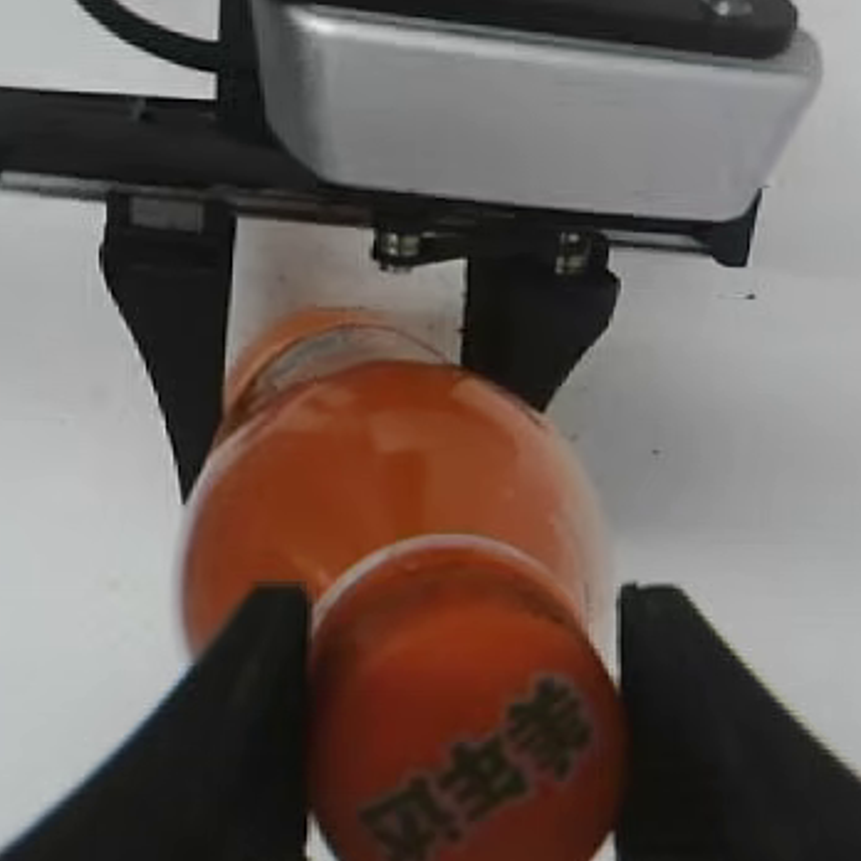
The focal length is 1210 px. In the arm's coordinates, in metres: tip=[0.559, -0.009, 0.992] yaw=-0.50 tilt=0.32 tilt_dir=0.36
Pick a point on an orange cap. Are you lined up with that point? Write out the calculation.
Orange cap: pixel (468, 770)
Where the gripper would land: (469, 674)
Gap right in the image ≈ -0.004 m
Gap up in the image ≈ 0.000 m
Image right, in the arm's axes = (cos(yaw), sin(yaw)) = (cos(-0.50), sin(-0.50)) = (0.878, -0.479)
Image up, in the arm's axes = (-sin(yaw), cos(yaw)) = (0.479, 0.878)
Move = gap right × image right + gap up × image up = -0.004 × (0.878, -0.479) + 0.000 × (0.479, 0.878) = (-0.004, 0.002) m
New position = tip + move = (0.559, -0.009) + (-0.004, 0.002) = (0.555, -0.007) m
Distance to move = √((-0.004)² + 0.002²) = 0.004 m
Lined up (within 0.02 m)? 0.004 < 0.02, so yes
